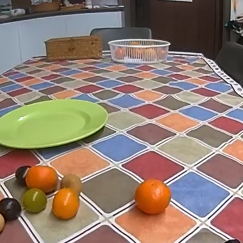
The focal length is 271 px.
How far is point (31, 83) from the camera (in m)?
0.81
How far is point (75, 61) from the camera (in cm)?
108.1
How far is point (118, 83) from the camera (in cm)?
73.7
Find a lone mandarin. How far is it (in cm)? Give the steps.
Location: (152, 195)
Edges: (134, 197), (171, 197)
Span in pixels = 171 - 134 = 37 px
True span ≈ 3.8 cm
Depth = focal length × true span / span in pixels = 271 × 3.8 / 37 = 27.8 cm
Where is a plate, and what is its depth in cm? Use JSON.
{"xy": [49, 123], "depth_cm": 50.6}
